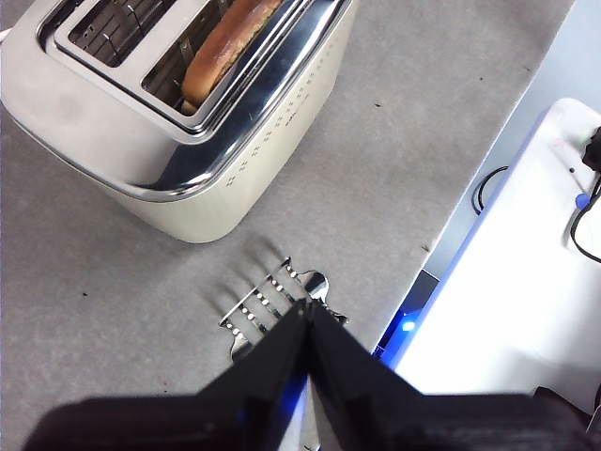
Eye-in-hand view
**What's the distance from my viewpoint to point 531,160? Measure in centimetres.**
Point 531,160 sits 47.1 centimetres from the camera.

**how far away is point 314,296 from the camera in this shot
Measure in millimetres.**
Point 314,296 sits 417 millimetres from the camera.

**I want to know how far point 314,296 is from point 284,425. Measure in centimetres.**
The distance separating point 314,296 and point 284,425 is roughly 33.2 centimetres.

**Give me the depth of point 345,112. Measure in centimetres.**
From the viewpoint of this photo, point 345,112 is 46.2 centimetres away.

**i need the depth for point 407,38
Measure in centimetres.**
Seen from the camera, point 407,38 lies at a depth of 48.8 centimetres.

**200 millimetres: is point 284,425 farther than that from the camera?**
No.

